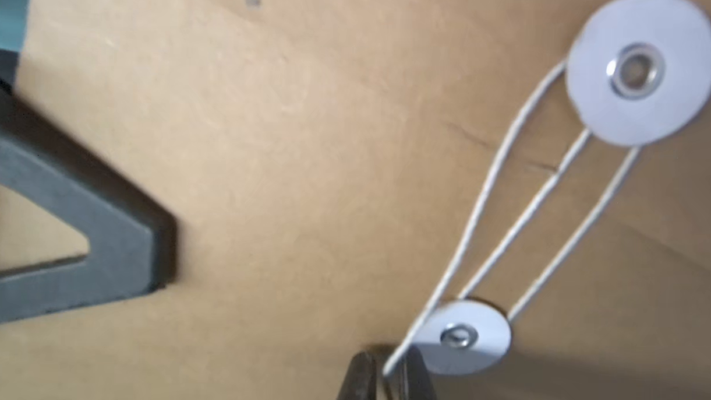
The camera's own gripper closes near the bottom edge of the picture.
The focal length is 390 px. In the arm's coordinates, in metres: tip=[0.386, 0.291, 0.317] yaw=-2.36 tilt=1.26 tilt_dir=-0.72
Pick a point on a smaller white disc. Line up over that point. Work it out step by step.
Smaller white disc: at (467, 337)
Where the gripper would land: (387, 385)
Gap right in the picture ≈ 0.020 m
Gap up in the picture ≈ 0.004 m
Picture right, in the arm's axes = (cos(yaw), sin(yaw)) = (cos(-2.36), sin(-2.36)) = (-0.710, -0.704)
Picture up, in the arm's axes = (-sin(yaw), cos(yaw)) = (0.704, -0.710)
Move = gap right * picture right + gap up * picture up = 0.020 * (-0.710, -0.704) + 0.004 * (0.704, -0.710) = (-0.011, -0.017) m
New position = tip + move = (0.386, 0.291) + (-0.011, -0.017) = (0.375, 0.274) m
Length of the move = sqrt((-0.011)^2 + (-0.017)^2) = 0.02025 m
Already lined up (within 0.02 m)? 0.02025 >= 0.02, so no
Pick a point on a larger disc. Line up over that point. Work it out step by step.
Larger disc: at (643, 69)
Where the gripper would land: (387, 385)
Gap right in the picture ≈ 0.056 m
Gap up in the picture ≈ 0.025 m
Picture right, in the arm's axes = (cos(yaw), sin(yaw)) = (cos(-2.36), sin(-2.36)) = (-0.710, -0.704)
Picture up, in the arm's axes = (-sin(yaw), cos(yaw)) = (0.704, -0.710)
Move = gap right * picture right + gap up * picture up = 0.056 * (-0.710, -0.704) + 0.025 * (0.704, -0.710) = (-0.022, -0.057) m
New position = tip + move = (0.386, 0.291) + (-0.022, -0.057) = (0.364, 0.234) m
Length of the move = sqrt((-0.022)^2 + (-0.057)^2) = 0.061 m
Already lined up (within 0.02 m)? 0.061 >= 0.02, so no
